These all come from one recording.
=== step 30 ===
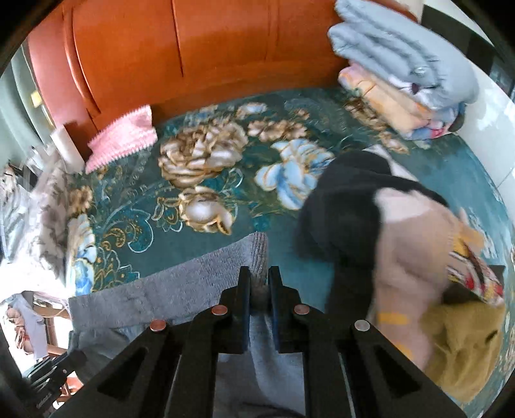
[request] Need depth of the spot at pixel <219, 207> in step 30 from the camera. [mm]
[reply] 343 millimeters
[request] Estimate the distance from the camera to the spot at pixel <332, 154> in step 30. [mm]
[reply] 413 millimeters
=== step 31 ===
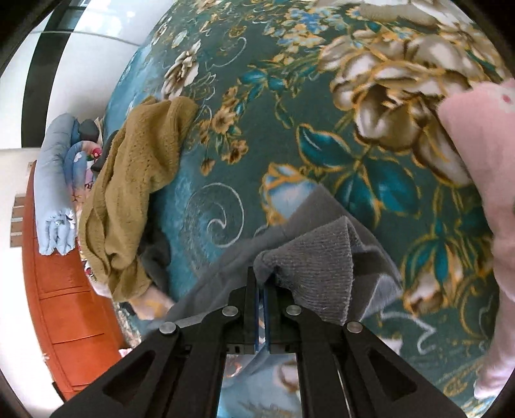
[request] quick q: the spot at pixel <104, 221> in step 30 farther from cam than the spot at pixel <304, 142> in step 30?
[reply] no
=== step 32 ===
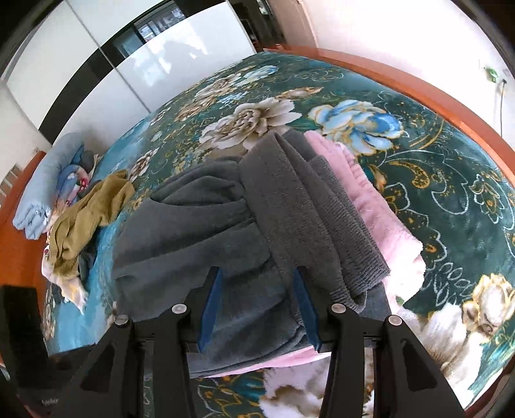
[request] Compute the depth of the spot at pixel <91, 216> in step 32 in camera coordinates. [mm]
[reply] 435 millimeters
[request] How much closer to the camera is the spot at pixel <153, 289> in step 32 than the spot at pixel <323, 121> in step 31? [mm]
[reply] 31 millimeters
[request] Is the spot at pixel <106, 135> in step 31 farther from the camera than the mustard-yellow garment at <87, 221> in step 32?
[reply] yes
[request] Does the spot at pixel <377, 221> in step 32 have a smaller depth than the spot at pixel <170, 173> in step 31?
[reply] yes
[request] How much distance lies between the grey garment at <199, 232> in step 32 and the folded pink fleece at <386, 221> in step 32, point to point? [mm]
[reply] 136 millimeters
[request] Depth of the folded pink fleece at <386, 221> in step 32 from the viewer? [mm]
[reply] 124 millimeters
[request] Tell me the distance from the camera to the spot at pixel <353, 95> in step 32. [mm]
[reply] 342 millimeters
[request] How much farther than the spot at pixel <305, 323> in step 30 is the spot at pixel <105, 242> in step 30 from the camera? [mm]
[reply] 227 millimeters
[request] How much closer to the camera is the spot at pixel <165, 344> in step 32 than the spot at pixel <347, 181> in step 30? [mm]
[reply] 263 millimeters
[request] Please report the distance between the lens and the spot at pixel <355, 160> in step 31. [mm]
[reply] 145 millimeters
